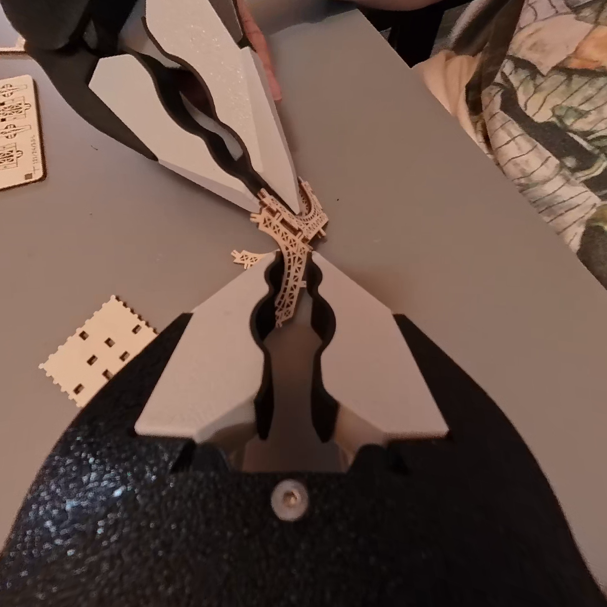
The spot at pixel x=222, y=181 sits 131 mm from the camera.
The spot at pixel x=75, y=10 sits 110 mm from the camera.
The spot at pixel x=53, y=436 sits 140 mm from the camera.
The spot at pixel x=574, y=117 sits 194 mm from the camera.
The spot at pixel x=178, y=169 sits 134 mm from the camera.
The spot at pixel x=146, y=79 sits 119 mm from the camera.
